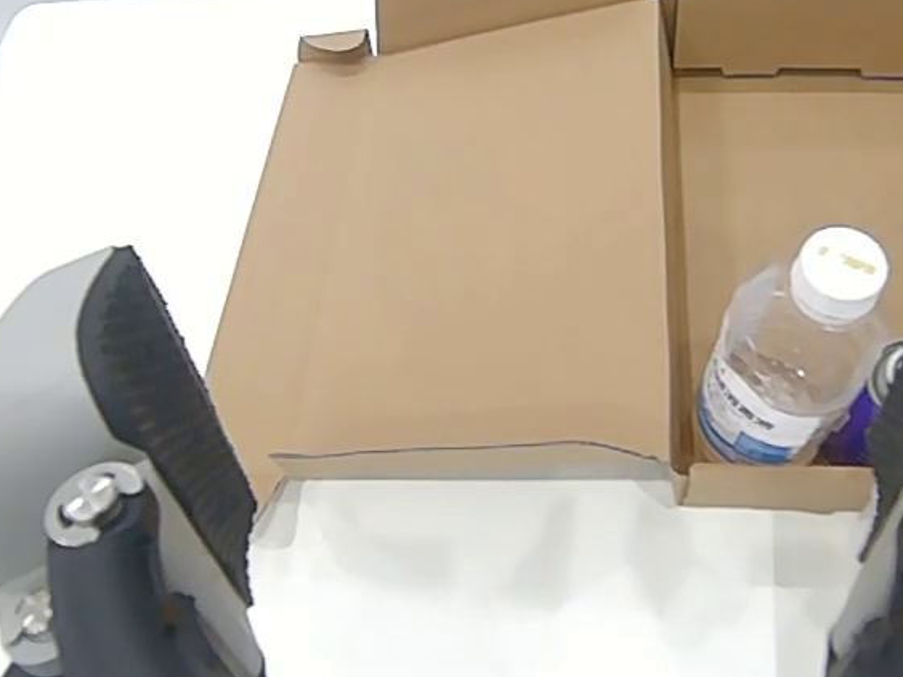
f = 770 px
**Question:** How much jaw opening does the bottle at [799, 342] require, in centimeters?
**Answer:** 5.9 centimetres.

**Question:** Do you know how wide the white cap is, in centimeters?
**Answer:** 3.1 centimetres.

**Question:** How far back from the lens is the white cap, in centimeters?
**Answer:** 26.3 centimetres.

